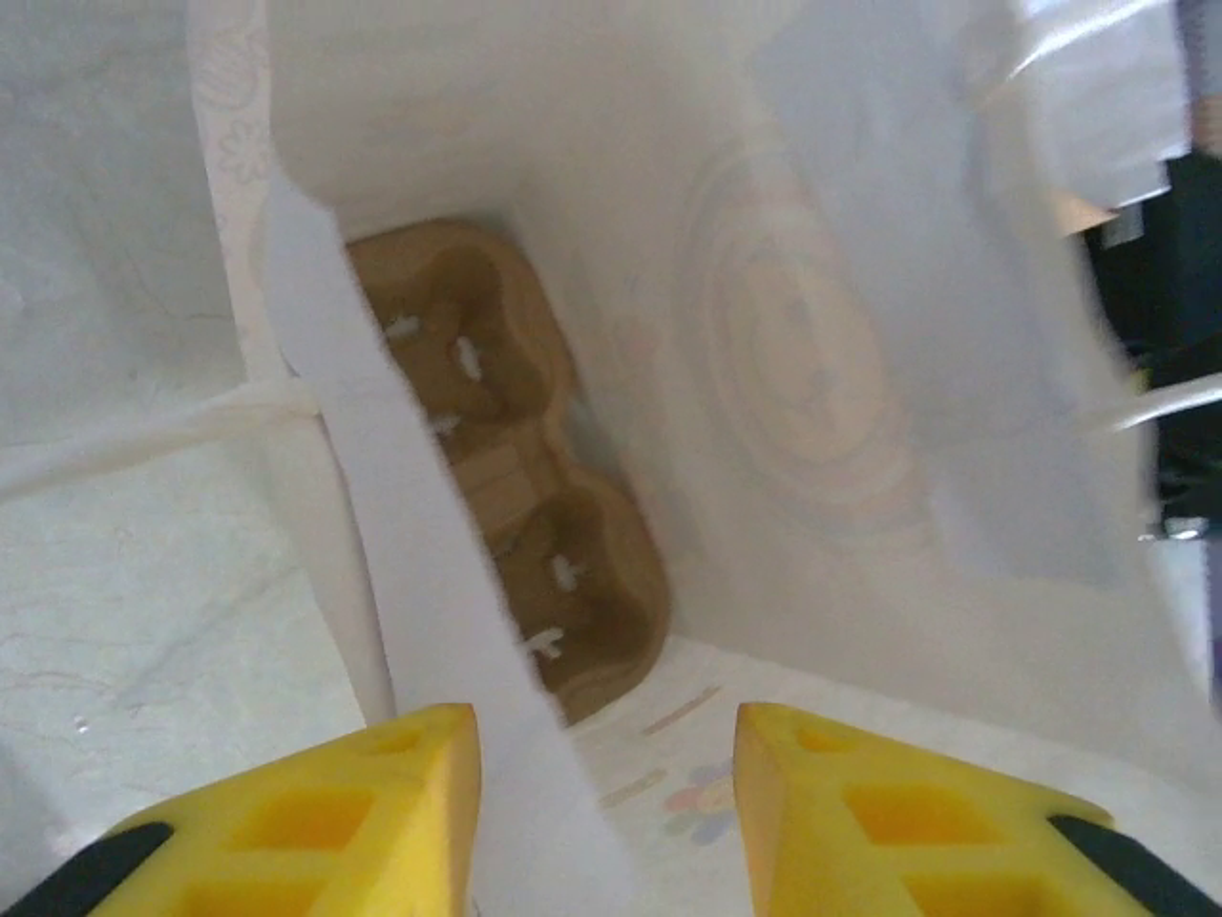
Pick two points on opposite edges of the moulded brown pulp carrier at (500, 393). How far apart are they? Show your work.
Physical span ~ 21.3 cm
Edge pixels: (421, 222), (636, 685)
Span in the image = sqrt((636 - 421)**2 + (685 - 222)**2) = 510 px
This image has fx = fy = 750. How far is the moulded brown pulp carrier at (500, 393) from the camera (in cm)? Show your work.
Depth = focal length * physical span / span in the image = 750 * 21.3 / 510 = 31.3 cm
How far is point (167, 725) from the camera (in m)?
0.292
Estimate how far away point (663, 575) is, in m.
0.334
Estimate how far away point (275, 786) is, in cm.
7.0
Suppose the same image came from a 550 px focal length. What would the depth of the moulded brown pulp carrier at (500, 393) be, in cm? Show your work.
Depth = focal length * physical span / span in the image = 550 * 21.3 / 510 = 23.0 cm
